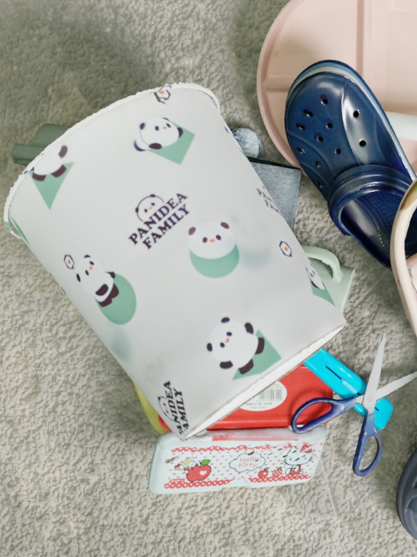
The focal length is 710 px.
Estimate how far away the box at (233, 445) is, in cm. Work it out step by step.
Opposite edges: (148, 487), (333, 393)
Physical span ≈ 22.7 cm
Span in the image = √((333 − 148)² + (487 − 393)²) = 208 px
Depth = focal length × physical span ÷ span in the image = 710 × 22.7 ÷ 208 = 77.5 cm
